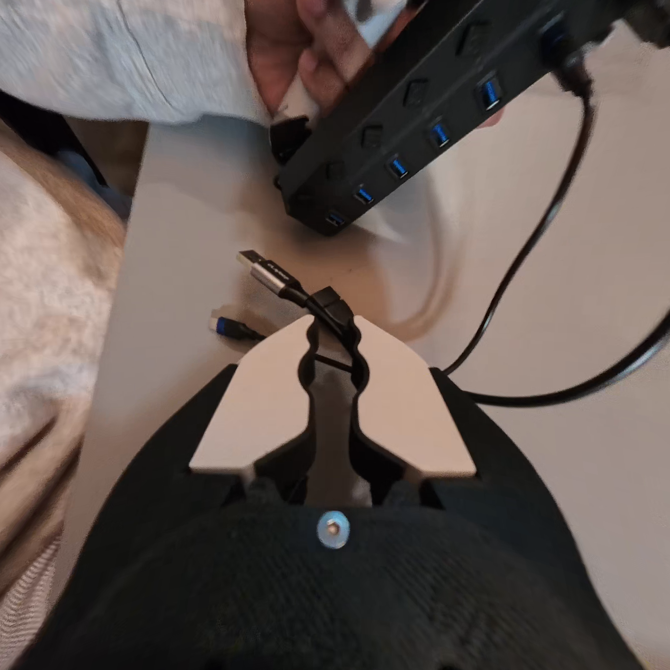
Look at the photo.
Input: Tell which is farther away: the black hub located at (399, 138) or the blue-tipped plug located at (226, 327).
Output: The blue-tipped plug.
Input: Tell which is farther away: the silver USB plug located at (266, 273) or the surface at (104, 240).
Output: The surface at (104, 240).
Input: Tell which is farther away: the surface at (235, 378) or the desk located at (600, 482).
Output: The desk located at (600, 482).
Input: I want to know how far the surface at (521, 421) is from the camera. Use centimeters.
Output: About 16.4 cm.
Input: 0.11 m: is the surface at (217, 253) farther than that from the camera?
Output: Yes.
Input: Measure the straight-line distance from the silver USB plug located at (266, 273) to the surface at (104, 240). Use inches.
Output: About 6.6 in.
